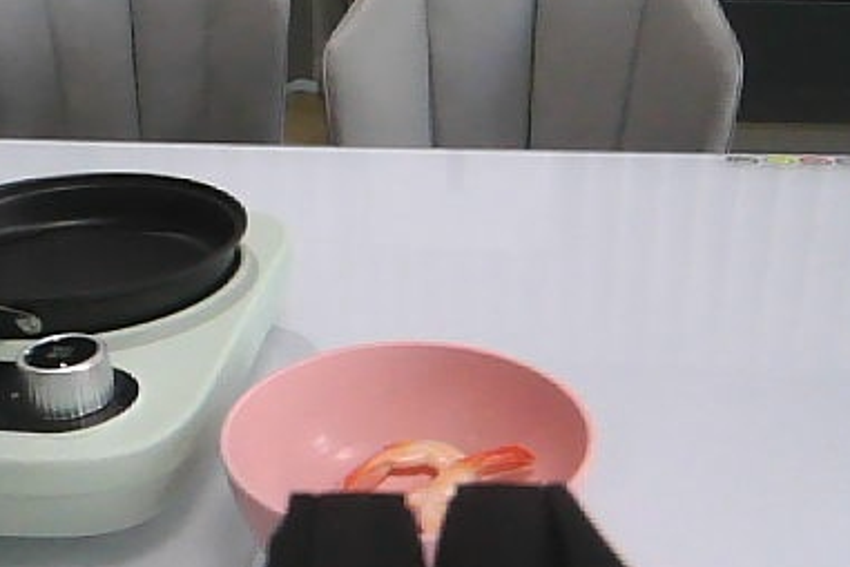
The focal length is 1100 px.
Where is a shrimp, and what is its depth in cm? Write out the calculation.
Location: (418, 454)
Opposite edges: (350, 472), (459, 450)
Span in the image = √((459 - 350)² + (472 - 450)²) = 111 px
Real span ≈ 4.5 cm
Depth = focal length · real span / span in the image = 1100 · 4.5 / 111 = 44.6 cm
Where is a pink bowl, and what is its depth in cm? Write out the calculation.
Location: (329, 409)
Opposite edges: (223, 461), (574, 395)
Span in the image = √((574 - 223)² + (461 - 395)²) = 357 px
Real span ≈ 13.4 cm
Depth = focal length · real span / span in the image = 1100 · 13.4 / 357 = 41.3 cm
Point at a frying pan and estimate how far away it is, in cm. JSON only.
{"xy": [85, 253], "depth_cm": 55.2}
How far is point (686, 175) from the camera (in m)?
0.843
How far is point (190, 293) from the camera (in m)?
0.479
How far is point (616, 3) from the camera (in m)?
1.294
